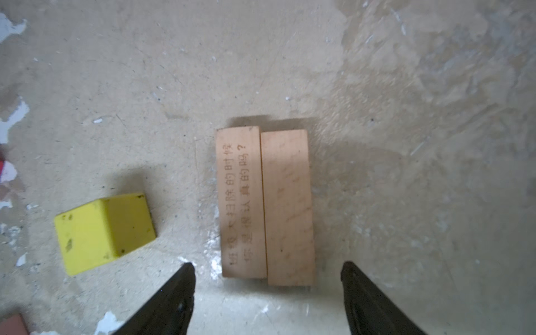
- Estimate the distance between the camera and the blank wood bar at (285, 145). Give it in cm.
- 9.8 cm
- How far are the pincers' tips from the yellow-green cube? Give it in cm.
- 8.1 cm
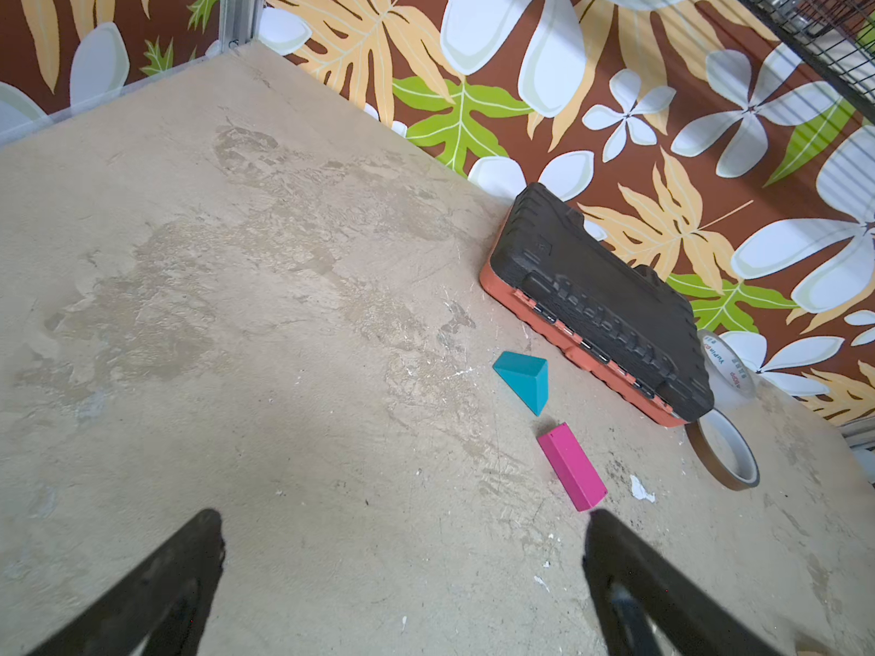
- Estimate the distance between the camera and the magenta block. Give it in cm.
- 29.5 cm
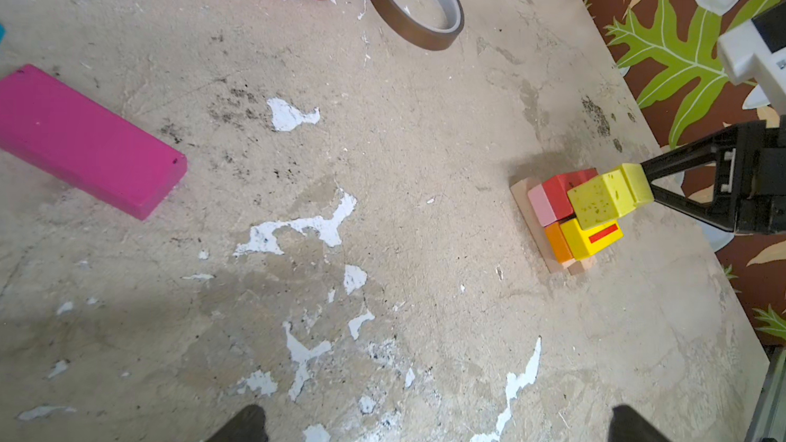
- Estimate the distance between the camera and the magenta block at (28, 114). Give it in cm.
- 13.2 cm
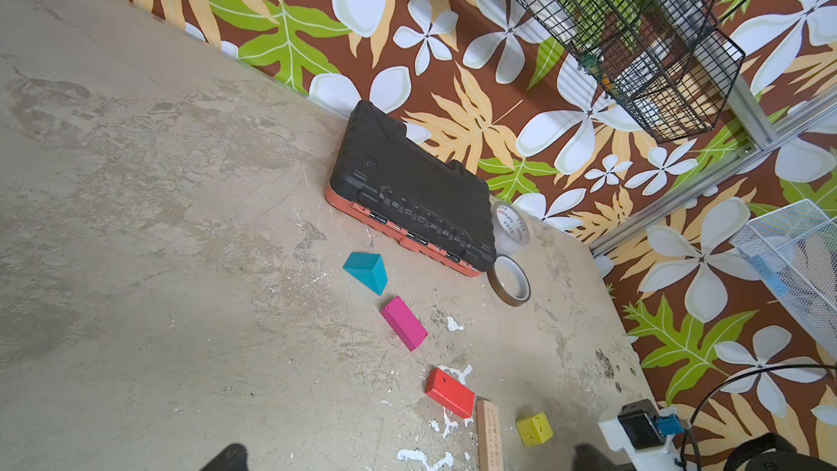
- Estimate the distance between the camera and the red block at (448, 393). Give it in cm.
- 38.6 cm
